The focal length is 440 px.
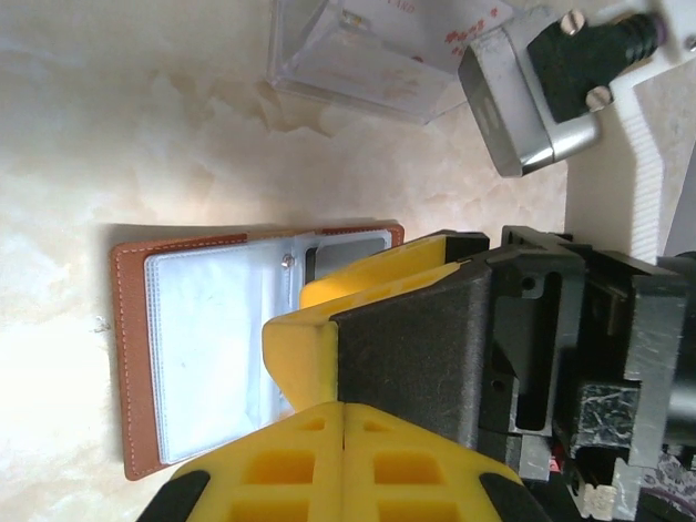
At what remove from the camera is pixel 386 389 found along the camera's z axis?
0.344ft

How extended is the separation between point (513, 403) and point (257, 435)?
0.203 ft

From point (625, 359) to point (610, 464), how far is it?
2.8 cm

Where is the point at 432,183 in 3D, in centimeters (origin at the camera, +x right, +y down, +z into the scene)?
(5.2, -4.8, 27.1)

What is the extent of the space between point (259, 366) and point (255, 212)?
7.5 cm

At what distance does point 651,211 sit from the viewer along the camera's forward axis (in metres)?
0.108

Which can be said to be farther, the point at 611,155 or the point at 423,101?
the point at 423,101

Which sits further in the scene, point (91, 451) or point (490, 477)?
point (91, 451)

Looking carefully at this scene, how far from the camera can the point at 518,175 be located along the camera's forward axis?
0.130 m

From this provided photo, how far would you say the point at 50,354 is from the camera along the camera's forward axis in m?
0.161

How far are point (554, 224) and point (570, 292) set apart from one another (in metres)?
0.313

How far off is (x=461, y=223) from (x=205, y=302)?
18.0 centimetres

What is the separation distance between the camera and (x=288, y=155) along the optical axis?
0.206m

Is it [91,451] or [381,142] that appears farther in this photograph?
[381,142]

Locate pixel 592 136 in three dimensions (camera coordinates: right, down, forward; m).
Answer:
(0.066, -0.033, 0.118)

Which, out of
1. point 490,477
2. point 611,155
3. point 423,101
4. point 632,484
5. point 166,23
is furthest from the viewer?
point 423,101

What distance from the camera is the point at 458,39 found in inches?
8.08

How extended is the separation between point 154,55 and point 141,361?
120mm

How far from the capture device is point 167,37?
0.534ft

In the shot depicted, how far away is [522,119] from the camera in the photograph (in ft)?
0.390

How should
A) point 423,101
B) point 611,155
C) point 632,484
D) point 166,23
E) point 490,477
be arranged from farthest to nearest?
point 423,101 → point 166,23 → point 611,155 → point 632,484 → point 490,477

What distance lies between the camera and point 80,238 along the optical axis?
0.523ft

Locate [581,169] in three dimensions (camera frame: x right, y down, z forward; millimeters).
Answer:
(76, -30, 142)
